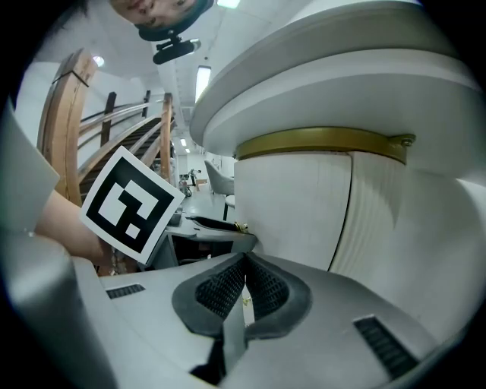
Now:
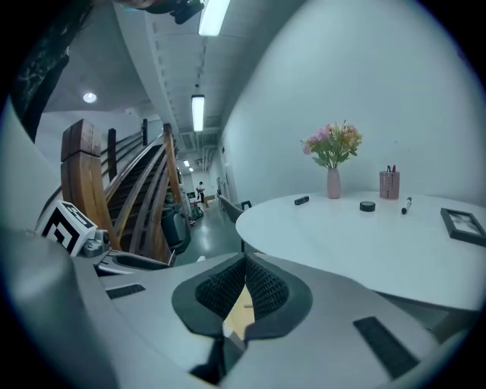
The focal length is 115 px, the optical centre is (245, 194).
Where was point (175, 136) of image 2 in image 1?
[175, 108]
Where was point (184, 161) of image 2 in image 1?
[181, 139]
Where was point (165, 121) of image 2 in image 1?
[167, 91]
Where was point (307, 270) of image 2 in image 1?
on the gripper
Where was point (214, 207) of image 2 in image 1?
[204, 190]
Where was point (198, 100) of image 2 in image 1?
[204, 71]
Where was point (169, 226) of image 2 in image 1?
hidden
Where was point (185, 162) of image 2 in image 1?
[182, 141]
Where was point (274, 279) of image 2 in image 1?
on the gripper
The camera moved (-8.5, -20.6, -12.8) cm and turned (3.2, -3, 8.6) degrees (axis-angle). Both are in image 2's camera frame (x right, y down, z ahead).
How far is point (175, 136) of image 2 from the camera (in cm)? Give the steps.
In image 1: (175, 108)
Lens distortion: too large to triangulate
Depth by eye ≈ 265.1 cm
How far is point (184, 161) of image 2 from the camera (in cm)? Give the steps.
In image 1: (181, 139)
Lens distortion: too large to triangulate
Depth by eye ≈ 391.7 cm
